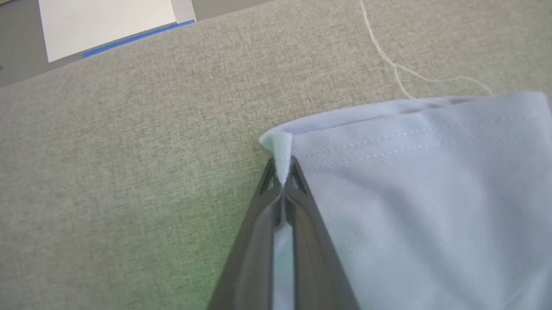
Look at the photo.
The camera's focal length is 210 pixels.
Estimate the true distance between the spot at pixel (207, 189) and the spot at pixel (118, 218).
4.2 centimeters
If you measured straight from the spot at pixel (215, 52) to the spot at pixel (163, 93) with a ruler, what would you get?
3.3 centimeters
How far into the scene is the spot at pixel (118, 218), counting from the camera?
9.4 centimeters
